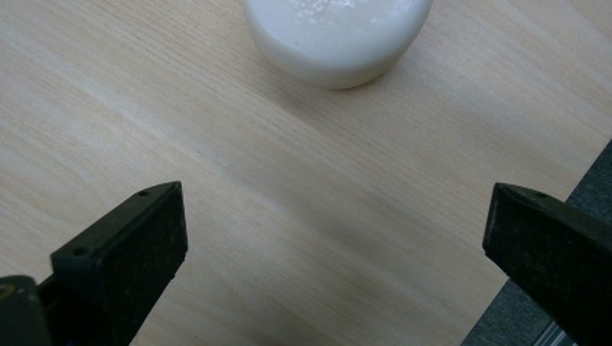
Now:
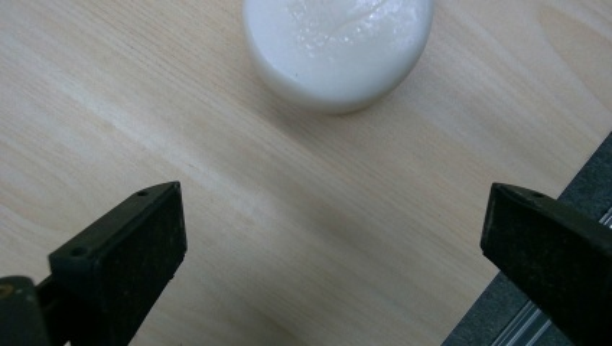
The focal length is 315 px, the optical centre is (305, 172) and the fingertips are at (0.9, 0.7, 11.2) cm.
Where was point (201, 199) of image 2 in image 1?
[210, 186]
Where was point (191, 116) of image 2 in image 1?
[198, 102]
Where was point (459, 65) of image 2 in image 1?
[470, 32]
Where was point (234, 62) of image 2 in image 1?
[238, 45]
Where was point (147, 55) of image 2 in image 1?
[153, 44]
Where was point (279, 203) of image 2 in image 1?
[289, 187]
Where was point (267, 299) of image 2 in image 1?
[281, 287]
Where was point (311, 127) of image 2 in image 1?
[318, 106]
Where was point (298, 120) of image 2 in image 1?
[304, 99]
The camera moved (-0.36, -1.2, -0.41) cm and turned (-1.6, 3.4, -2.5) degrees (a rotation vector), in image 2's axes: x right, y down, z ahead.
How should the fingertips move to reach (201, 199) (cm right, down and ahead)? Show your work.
Same point in image 1: (210, 186)
Lens distortion: small
With the camera's turn undone = (210, 186) rotated by (1.6, -3.4, 2.5) degrees = (189, 173)
Parallax in y = 173 - 199 = -26 px
Pixels from centre = 173 - 172 = 1 px
Depth = (focal length × move down - pixels from centre × move ahead) / parallax = (315 × (-1.2) - 1 × (-0.41)) / (-26) = (-378 - (-0.41)) / (-26) = -377.59 / (-26) = 14.5 cm
Right of the camera = (x - centre x) × depth / focal length = (201 - 305) × 14.5 / 315 = -4.8 cm
Down from the camera = (y - centre y) × depth / focal length = (199 - 172) × 14.5 / 315 = 1.2 cm
From the fingertips = (right, down, depth) - fingertips = (-4.8, 1.2, 14.5) - (0.9, 0.7, 11.2) = (-5.7, 0.5, 3.3) cm
Is that point where the fingertips would close? no
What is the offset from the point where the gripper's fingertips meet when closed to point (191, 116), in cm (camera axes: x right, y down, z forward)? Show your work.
Same point in image 1: (198, 102)
Lens distortion: small
With the camera's turn undone = (198, 102) rotated by (1.6, -3.4, 2.5) degrees = (179, 86)
Parallax in y = 86 - 116 = -30 px
Pixels from centre = 86 - 172 = -86 px
Depth = (focal length × move down - pixels from centre × move ahead) / parallax = (315 × (-1.2) - (-86) × (-0.41)) / (-30) = (-378 - 35.26) / (-30) = -413.26 / (-30) = 13.8 cm
Right of the camera = (x - centre x) × depth / focal length = (191 - 305) × 13.8 / 315 = -5.0 cm
Down from the camera = (y - centre y) × depth / focal length = (116 - 172) × 13.8 / 315 = -2.5 cm
From the fingertips = (right, down, depth) - fingertips = (-5.0, -2.5, 13.8) - (0.9, 0.7, 11.2) = (-5.9, -3.2, 2.6) cm
Is that point where the fingertips would close? no
